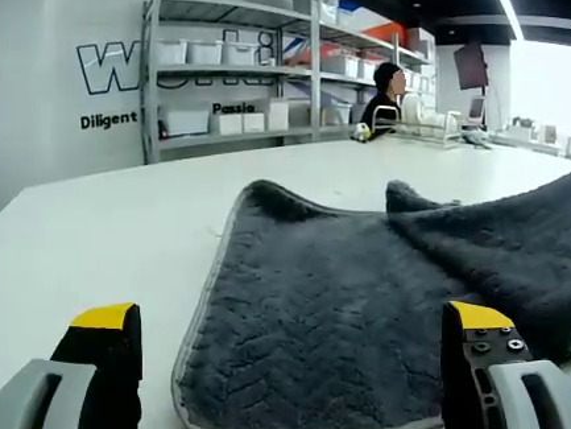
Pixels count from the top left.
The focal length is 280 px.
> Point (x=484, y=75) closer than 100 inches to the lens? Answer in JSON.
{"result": true}
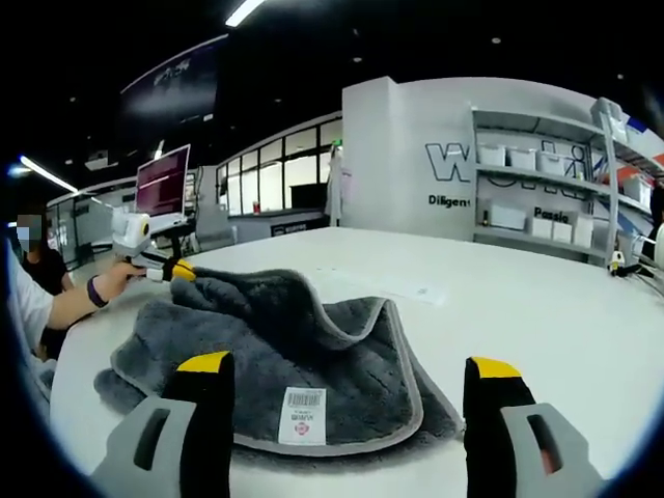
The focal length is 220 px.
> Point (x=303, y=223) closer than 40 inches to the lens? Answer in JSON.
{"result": false}
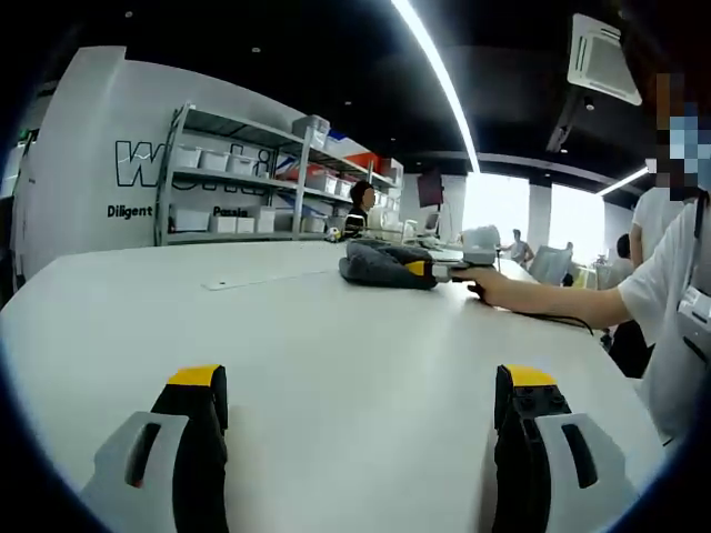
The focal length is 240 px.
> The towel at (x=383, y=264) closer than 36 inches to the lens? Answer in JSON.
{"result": true}
